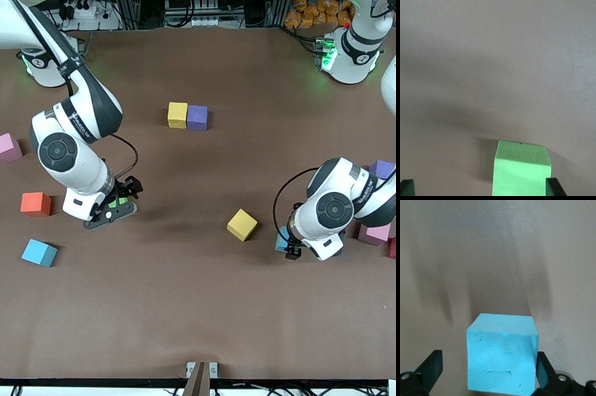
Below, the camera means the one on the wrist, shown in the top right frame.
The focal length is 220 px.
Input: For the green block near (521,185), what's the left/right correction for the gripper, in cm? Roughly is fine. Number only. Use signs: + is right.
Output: 4
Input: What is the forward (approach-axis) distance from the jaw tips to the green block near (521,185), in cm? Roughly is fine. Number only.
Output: 7
